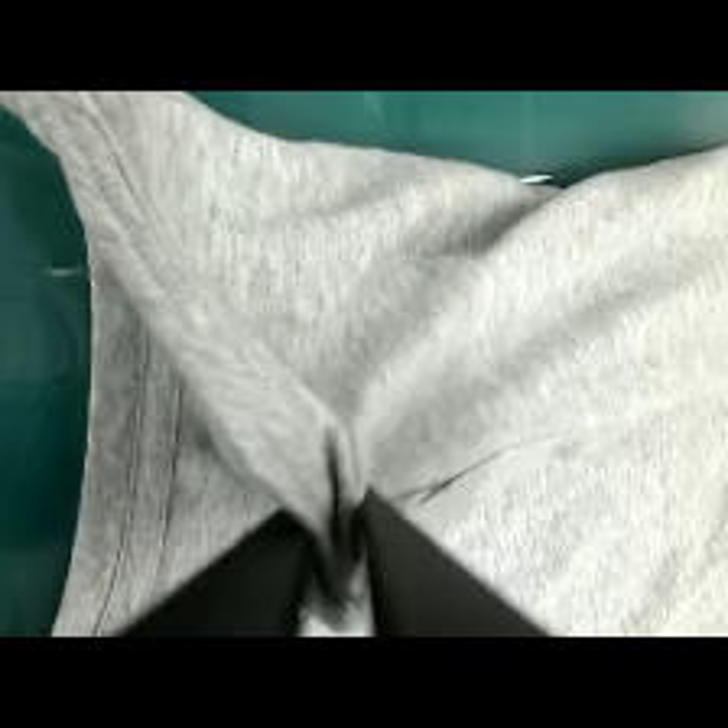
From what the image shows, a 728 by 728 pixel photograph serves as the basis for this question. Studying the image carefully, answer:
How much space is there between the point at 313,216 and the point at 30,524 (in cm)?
10.4

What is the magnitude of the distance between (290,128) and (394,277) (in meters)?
0.048

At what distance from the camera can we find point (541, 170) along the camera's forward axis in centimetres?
24.2

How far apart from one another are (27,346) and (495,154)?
0.469 feet

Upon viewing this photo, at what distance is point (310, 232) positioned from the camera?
0.197 metres

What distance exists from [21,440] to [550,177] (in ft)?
0.565

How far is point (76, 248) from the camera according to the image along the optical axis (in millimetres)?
187

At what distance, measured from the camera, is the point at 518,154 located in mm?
237

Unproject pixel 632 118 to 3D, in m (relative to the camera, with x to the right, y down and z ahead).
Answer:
(0.095, -0.084, 0.254)

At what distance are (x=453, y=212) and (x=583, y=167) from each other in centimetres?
6.1

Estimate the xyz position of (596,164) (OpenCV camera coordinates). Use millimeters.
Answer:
(83, -68, 251)

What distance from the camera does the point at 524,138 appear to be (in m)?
0.238

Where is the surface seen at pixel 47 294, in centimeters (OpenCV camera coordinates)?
(-6.9, -2.0, 18.5)

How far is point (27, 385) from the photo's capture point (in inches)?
7.33

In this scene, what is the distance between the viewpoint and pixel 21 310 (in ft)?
0.603

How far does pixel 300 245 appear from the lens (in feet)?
0.645

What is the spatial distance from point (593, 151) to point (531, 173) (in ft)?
0.083

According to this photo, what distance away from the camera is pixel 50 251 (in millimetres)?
184
